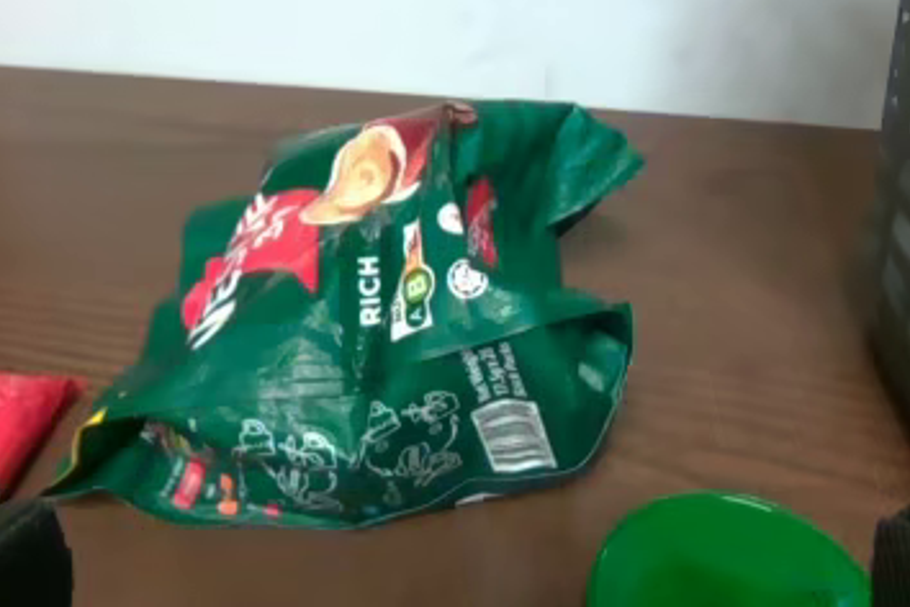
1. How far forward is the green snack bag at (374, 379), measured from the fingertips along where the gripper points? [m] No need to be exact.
0.16 m
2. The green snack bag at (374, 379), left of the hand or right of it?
left
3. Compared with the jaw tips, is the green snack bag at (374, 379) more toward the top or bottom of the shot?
top
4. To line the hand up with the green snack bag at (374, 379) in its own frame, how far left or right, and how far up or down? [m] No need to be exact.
left 0.03 m, then down 0.08 m
